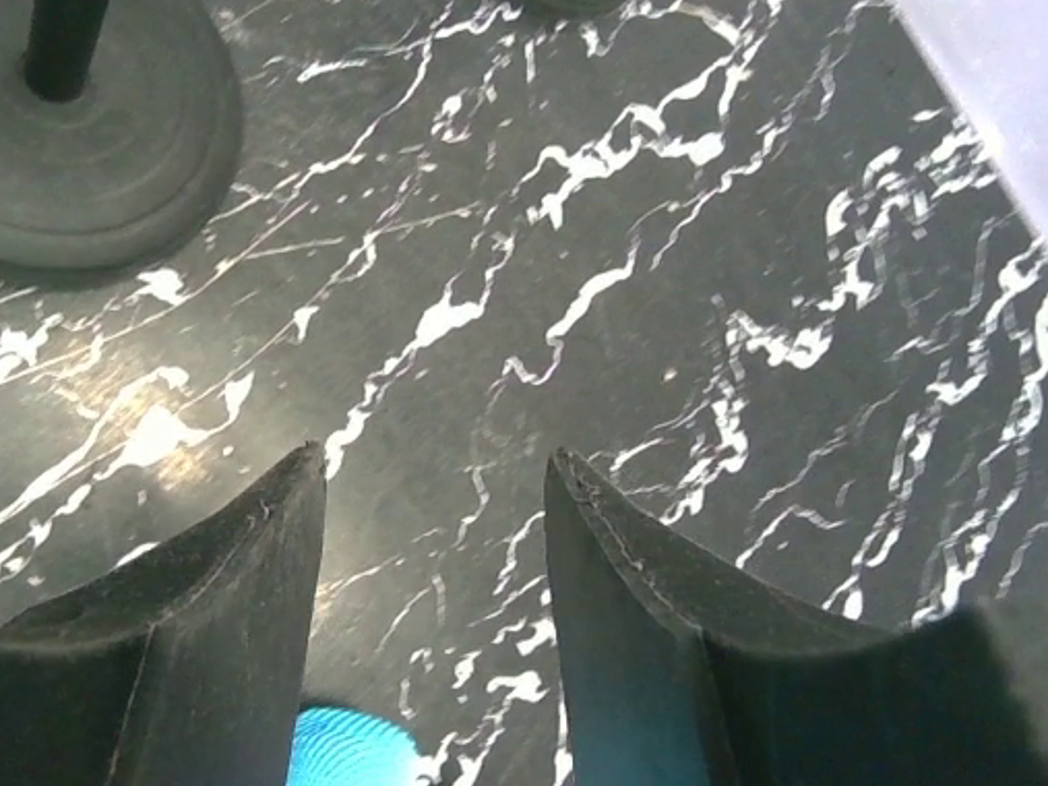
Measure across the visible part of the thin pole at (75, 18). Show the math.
True size ≈ 1.6 cm
Edges: (34, 10), (100, 24)
Apparent size = √((100 − 34)² + (24 − 10)²) = 67 px
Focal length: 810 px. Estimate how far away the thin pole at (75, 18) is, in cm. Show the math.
Distance from the camera = focal length × true size ÷ apparent size = 810 × 1.6 ÷ 67 = 19.3 cm
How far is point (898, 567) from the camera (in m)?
0.395
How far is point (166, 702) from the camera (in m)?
0.065
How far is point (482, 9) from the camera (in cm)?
32.7
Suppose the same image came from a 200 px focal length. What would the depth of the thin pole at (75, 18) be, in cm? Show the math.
Distance from the camera = focal length × true size ÷ apparent size = 200 × 1.6 ÷ 67 = 4.8 cm
